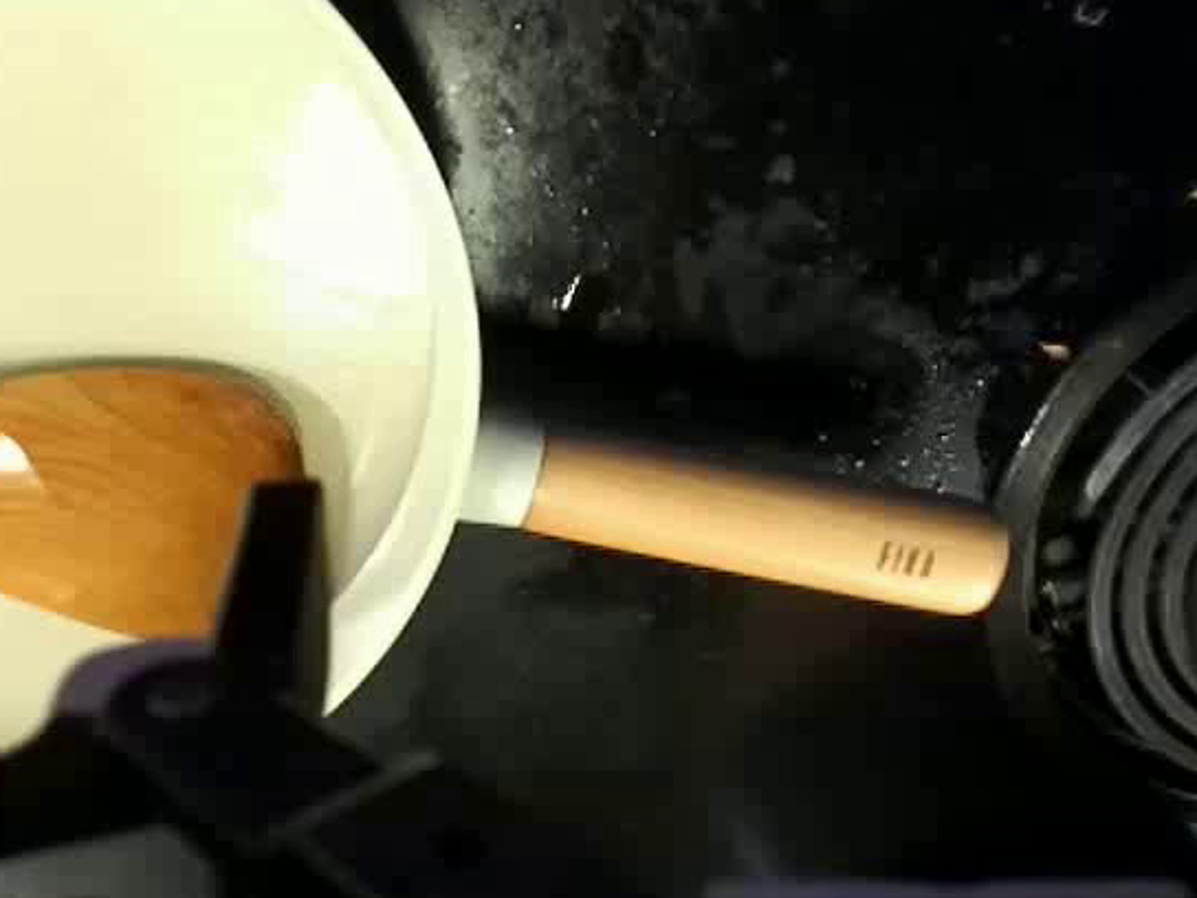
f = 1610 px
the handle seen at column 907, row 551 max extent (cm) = 13.7
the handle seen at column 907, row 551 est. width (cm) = 2.9
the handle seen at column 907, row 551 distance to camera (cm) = 44.6
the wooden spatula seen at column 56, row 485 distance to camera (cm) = 44.4
